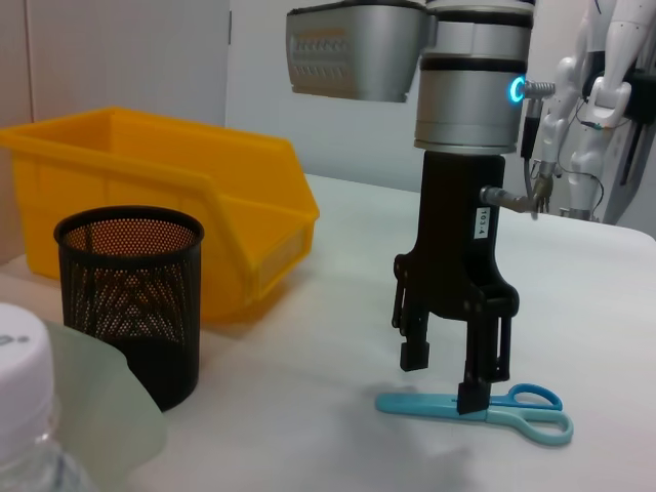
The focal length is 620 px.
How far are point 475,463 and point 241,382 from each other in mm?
155

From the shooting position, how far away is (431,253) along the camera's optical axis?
1.139 ft

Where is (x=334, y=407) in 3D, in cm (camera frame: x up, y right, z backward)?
(-10.2, 0.9, -39.9)

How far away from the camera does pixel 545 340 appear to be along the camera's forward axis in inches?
19.94

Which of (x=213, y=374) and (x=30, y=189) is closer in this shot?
(x=213, y=374)

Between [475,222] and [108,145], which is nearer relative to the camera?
[475,222]

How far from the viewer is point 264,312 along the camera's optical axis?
0.505 meters

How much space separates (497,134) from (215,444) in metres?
0.229

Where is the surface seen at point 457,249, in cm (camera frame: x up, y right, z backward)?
(-0.1, 7.3, -33.3)

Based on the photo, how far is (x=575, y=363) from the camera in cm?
47.8

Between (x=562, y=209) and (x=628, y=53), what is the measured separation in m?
0.471

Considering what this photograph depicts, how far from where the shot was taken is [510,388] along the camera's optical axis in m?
0.428

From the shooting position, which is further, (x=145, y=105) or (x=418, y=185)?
(x=418, y=185)

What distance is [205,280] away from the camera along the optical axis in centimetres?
46.0

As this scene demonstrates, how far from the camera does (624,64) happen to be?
1738 mm

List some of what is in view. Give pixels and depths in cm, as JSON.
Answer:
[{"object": "scissors", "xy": [504, 417], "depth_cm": 39.7}]

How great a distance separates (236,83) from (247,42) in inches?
2.34

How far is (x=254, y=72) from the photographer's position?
0.892 metres
